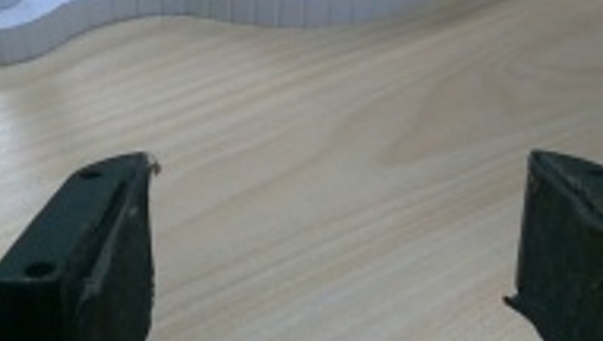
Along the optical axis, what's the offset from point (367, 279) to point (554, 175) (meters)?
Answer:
-0.094 m
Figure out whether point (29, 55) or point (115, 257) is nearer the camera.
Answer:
Point (115, 257)
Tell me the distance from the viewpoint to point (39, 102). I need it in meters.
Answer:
0.241 m
